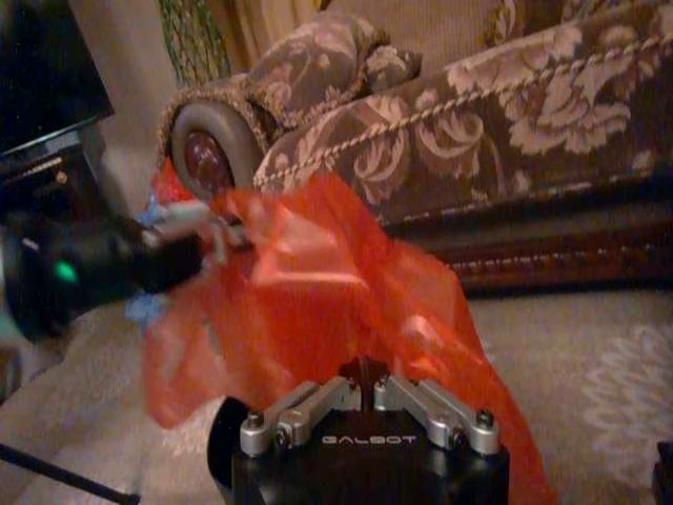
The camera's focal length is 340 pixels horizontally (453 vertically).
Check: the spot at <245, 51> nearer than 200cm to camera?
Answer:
no
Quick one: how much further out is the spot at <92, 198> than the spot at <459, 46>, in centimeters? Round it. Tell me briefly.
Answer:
73cm farther.
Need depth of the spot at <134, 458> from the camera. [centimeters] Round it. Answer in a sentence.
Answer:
Its depth is about 91cm.
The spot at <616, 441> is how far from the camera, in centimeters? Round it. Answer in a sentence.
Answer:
It's about 58cm away.
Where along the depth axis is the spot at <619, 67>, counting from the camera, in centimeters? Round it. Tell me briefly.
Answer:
Maybe 57cm.
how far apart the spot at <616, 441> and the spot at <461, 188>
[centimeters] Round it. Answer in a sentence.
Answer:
It comes to 43cm.
